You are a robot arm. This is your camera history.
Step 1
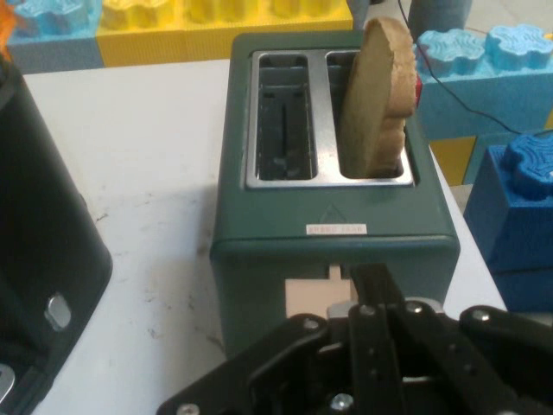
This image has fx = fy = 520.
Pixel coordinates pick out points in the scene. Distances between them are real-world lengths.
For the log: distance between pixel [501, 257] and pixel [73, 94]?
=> 75.2 centimetres.
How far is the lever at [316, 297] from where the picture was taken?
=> 26.1 centimetres.
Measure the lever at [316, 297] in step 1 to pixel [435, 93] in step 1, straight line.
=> 97.3 centimetres.
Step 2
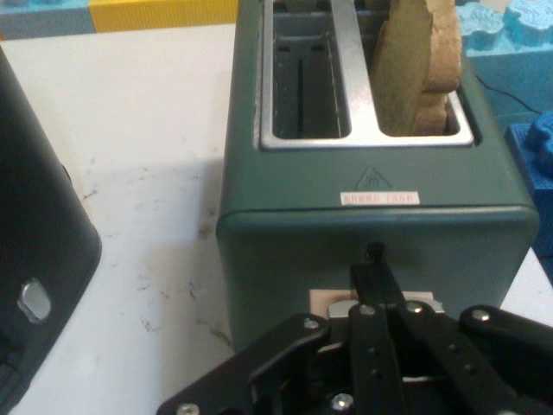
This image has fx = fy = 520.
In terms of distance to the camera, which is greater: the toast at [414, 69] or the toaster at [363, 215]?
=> The toast.
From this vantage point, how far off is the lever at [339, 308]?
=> 15.4 centimetres.
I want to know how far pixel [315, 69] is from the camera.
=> 34.6 centimetres.
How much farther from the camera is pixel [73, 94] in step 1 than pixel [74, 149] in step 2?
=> 16.0 centimetres.
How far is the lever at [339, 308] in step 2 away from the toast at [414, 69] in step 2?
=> 13.9 centimetres.
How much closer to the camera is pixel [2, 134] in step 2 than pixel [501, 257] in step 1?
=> 67.5 centimetres.
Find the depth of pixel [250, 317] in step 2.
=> 25.0 centimetres.
